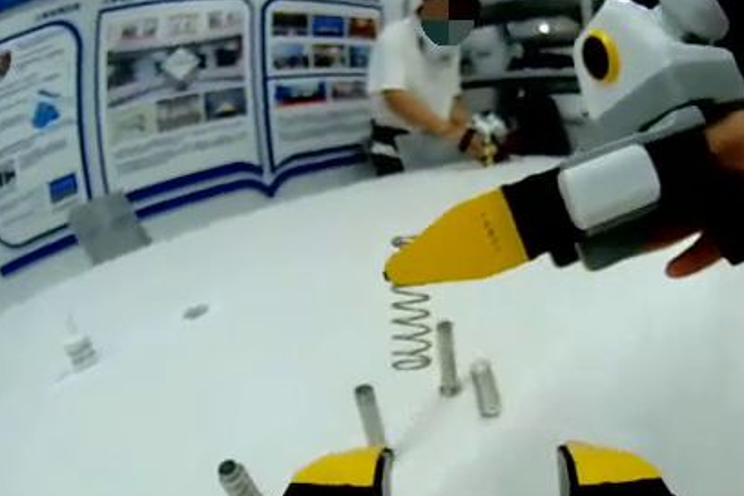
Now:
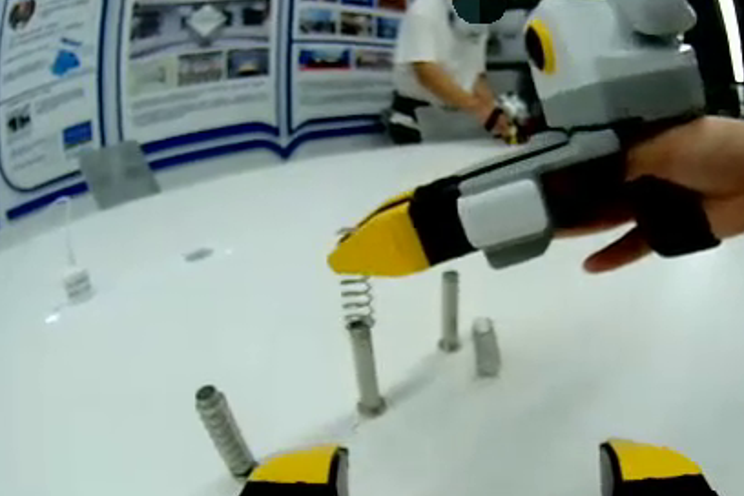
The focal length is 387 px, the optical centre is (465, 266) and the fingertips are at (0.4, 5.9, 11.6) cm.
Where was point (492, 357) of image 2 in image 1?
[492, 397]
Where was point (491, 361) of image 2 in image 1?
[492, 402]
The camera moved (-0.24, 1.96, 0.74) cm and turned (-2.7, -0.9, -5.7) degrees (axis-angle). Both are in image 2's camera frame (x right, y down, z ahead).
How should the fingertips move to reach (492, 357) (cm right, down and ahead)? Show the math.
In image 1: (492, 397)
Lens distortion: too large to triangulate
Depth ≈ 25.3 cm
Right of the camera ≈ 1.8 cm
Down from the camera ≈ 6.1 cm
Offset = (right, down, depth) - fingertips = (1.8, 6.1, 25.3) - (0.4, 5.9, 11.6) = (1.4, 0.2, 13.7) cm
Is that point where the fingertips would close? no
